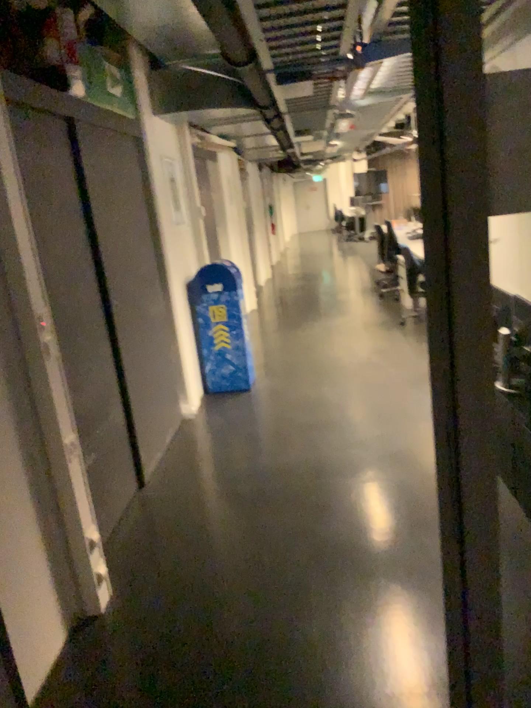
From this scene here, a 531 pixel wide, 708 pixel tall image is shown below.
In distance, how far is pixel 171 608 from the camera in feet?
7.64

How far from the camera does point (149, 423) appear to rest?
3.56 m

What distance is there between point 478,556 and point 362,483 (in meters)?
2.11

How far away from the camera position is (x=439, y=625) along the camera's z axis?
6.73ft

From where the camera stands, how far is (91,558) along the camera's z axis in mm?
2344

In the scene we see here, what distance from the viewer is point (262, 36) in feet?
7.91

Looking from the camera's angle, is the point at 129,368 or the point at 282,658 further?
the point at 129,368

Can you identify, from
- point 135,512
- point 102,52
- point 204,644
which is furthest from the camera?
point 102,52

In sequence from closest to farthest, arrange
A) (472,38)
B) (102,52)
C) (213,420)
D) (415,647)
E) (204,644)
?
(472,38)
(415,647)
(204,644)
(102,52)
(213,420)

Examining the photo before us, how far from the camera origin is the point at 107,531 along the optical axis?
283cm

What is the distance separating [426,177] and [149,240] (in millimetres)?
3216

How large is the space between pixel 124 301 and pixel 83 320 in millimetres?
531

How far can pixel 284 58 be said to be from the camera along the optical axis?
8.01ft

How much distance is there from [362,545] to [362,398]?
1.80 meters

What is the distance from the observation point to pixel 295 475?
3.32 meters

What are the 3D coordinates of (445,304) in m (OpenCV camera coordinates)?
(0.29, -0.07, 0.96)

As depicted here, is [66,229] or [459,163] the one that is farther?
[66,229]

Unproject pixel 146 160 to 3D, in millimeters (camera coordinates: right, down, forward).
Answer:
(-802, -1267, 4035)

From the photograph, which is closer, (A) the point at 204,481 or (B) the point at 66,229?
(B) the point at 66,229

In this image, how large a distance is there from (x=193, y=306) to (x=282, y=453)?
1.72 meters

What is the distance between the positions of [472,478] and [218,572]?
177 cm

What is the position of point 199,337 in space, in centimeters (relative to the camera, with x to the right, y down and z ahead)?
(-54, -7, 487)

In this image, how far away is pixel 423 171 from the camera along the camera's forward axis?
3.07 ft
